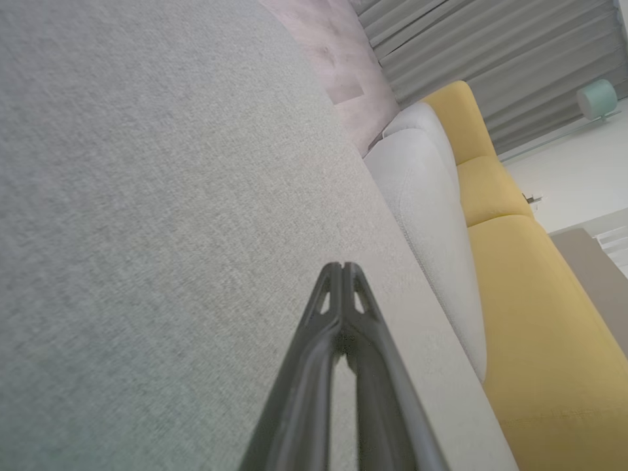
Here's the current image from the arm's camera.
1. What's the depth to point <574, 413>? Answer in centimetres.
63.3 centimetres
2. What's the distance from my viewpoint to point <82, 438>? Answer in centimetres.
10.5 centimetres
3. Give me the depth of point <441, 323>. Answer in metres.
0.453 metres
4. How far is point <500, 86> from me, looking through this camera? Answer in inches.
120.5 inches
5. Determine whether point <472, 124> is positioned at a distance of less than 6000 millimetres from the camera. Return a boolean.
True
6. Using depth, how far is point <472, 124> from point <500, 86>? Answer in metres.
1.014 metres
